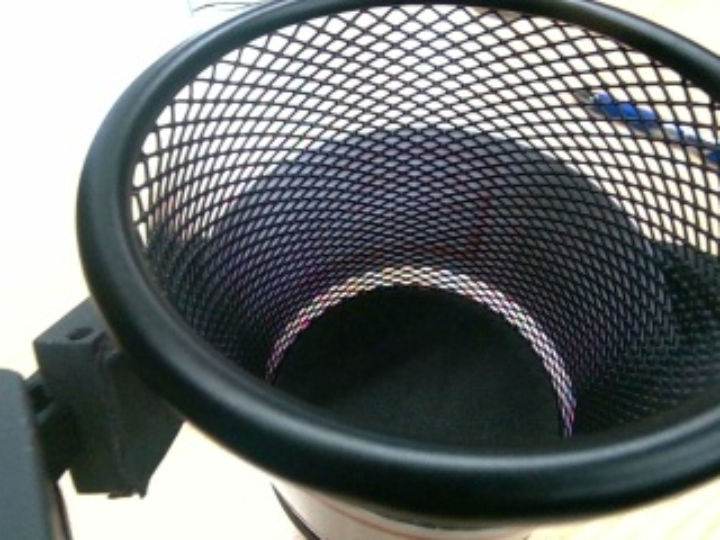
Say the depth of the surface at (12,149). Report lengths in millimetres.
293
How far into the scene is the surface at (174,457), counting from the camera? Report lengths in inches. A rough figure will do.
7
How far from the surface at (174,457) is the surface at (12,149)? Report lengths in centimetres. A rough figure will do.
23
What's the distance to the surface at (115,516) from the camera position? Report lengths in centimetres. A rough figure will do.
16
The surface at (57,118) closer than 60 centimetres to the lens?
Yep.
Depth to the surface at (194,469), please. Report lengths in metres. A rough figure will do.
0.17
